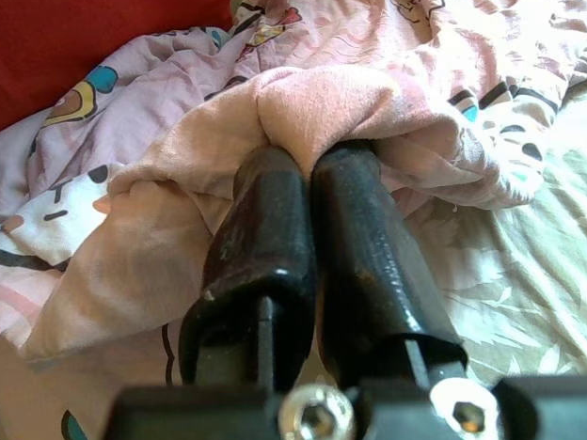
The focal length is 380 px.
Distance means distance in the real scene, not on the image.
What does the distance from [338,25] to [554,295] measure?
1.364 feet

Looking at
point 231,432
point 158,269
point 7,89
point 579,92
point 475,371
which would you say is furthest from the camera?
point 579,92

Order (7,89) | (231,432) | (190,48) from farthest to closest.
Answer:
(190,48)
(7,89)
(231,432)

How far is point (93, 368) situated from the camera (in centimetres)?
26.1

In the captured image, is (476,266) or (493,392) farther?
(476,266)

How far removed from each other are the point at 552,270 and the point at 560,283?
0.042 feet

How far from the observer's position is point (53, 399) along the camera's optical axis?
0.261 metres

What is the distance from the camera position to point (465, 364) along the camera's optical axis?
0.264 ft

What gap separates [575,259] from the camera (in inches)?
13.45

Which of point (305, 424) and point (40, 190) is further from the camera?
point (40, 190)

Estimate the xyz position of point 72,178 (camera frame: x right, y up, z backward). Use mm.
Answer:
(-199, 38, -335)

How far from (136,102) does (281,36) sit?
0.218 m

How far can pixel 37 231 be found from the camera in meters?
0.272

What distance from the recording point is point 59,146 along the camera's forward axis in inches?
14.32

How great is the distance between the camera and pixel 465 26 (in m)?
0.432

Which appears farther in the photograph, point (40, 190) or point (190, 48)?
point (190, 48)

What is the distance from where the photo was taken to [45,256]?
10.45 inches

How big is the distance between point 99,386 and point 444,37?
1.550ft

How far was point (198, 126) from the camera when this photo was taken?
102mm

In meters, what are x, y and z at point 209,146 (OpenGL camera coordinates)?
(-0.023, 0.020, -0.102)

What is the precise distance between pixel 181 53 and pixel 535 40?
433 millimetres

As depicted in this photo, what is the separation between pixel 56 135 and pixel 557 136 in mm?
528

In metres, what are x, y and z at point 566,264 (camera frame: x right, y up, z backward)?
(0.249, -0.041, -0.340)
